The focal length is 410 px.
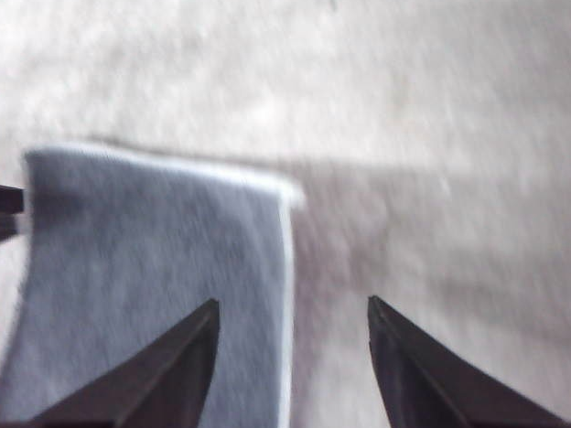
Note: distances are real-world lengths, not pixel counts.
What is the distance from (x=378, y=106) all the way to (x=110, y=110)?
19.1 cm

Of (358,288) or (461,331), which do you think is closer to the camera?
(461,331)

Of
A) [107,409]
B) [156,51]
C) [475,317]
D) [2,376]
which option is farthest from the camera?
[2,376]

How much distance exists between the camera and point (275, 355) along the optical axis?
17.5 centimetres

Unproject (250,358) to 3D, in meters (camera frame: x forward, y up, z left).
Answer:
(0.182, -0.063, 0.015)

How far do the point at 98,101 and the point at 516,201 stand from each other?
266 millimetres

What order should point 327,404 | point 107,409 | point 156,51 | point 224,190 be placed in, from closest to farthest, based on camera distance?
point 107,409 → point 327,404 → point 224,190 → point 156,51

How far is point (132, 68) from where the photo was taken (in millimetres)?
275

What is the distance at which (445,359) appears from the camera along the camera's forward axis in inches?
3.41

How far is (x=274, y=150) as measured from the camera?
197 millimetres

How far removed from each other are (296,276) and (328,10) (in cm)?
12.5

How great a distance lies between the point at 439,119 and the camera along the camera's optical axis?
15.7 cm

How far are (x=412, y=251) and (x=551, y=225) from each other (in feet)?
0.15

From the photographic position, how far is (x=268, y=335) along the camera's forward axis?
0.587ft

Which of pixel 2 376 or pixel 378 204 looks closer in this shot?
pixel 378 204

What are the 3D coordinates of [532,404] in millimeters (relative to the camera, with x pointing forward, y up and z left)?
(71, -33, -42)

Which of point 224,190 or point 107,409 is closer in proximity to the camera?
point 107,409

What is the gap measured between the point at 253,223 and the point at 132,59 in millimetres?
160

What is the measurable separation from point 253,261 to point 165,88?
128 millimetres

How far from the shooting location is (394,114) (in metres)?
0.17

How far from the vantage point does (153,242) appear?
230mm

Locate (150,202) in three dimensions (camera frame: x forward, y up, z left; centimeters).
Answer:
(23.7, 0.7, 7.7)

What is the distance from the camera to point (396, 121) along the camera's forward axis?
0.17 meters
